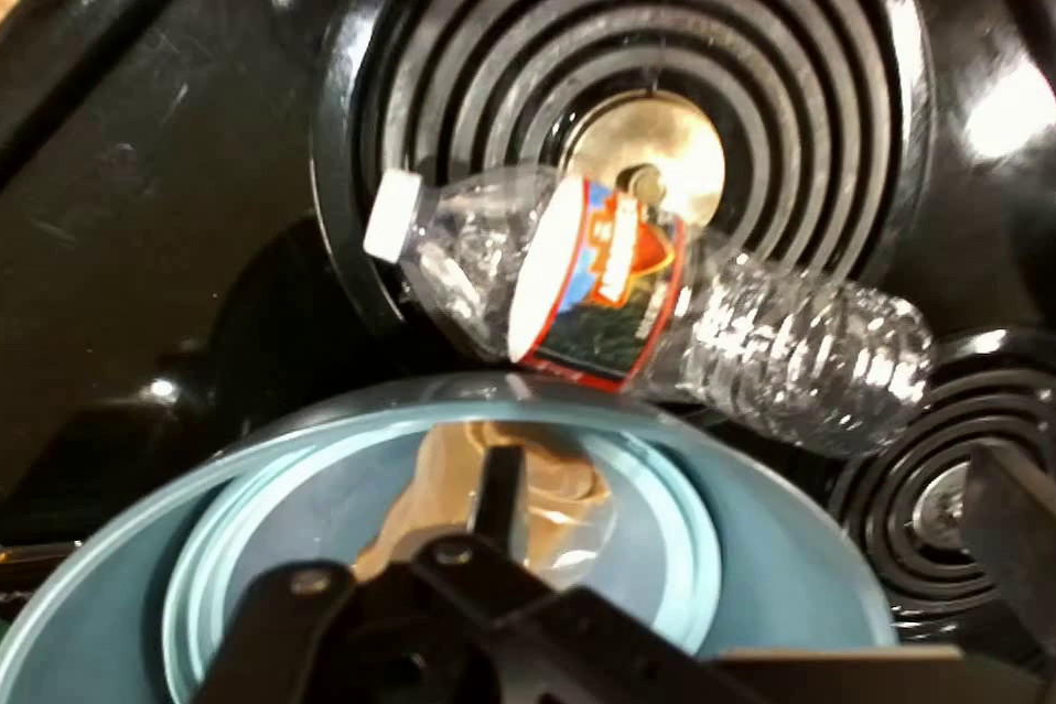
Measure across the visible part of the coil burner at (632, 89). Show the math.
Actual span: about 19.4 cm
Endpoints: (399, 38), (898, 148)
Apparent span = sqrt((898 - 399)^2 + (148 - 38)^2) = 511 px
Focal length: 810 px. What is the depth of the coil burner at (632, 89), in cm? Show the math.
Distance = focal length * actual span / apparent span = 810 * 19.4 / 511 = 30.8 cm
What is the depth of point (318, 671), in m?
0.094
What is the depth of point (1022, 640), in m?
0.484
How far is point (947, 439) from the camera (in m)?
0.403
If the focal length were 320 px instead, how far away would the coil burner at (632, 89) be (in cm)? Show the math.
Distance = focal length * actual span / apparent span = 320 * 19.4 / 511 = 12.1 cm
